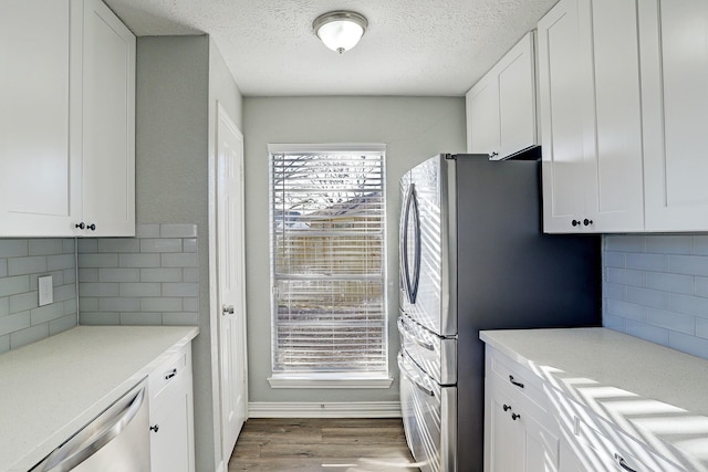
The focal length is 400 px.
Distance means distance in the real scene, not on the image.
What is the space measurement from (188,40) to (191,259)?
113cm

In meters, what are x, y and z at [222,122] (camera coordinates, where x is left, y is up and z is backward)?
(0.76, 0.66, -2.30)

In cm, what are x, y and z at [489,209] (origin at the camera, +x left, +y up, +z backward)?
(-66, 13, -193)

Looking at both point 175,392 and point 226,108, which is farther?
point 226,108

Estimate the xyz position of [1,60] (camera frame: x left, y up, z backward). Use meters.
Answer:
(1.05, 0.52, -1.19)

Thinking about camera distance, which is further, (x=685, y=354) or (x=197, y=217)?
(x=197, y=217)

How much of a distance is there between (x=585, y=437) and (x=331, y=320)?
205 centimetres

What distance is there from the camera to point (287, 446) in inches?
102

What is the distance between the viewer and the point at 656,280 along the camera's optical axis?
5.49ft

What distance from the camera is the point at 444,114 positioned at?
302cm

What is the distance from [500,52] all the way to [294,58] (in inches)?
47.2

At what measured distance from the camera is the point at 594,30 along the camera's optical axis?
1.54m

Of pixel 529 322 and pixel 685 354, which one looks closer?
pixel 685 354

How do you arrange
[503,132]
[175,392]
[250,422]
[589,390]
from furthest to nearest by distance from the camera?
[250,422]
[503,132]
[175,392]
[589,390]

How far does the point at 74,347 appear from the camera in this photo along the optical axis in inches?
64.1

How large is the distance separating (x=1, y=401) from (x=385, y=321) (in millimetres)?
2276

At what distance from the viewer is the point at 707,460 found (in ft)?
2.68

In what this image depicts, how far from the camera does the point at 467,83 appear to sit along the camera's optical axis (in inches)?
109

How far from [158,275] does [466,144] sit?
7.48 feet

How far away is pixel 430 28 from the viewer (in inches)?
79.7

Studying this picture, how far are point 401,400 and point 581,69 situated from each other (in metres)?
2.33

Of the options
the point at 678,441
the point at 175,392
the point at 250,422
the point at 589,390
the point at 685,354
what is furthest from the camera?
the point at 250,422

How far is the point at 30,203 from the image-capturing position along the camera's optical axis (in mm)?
1308
